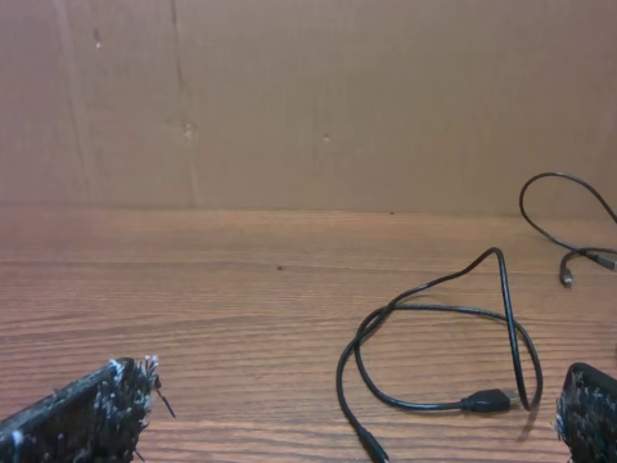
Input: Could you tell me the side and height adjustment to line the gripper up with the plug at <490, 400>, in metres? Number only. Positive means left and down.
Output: (-0.096, 0.174)
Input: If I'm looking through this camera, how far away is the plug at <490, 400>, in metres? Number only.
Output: 0.311
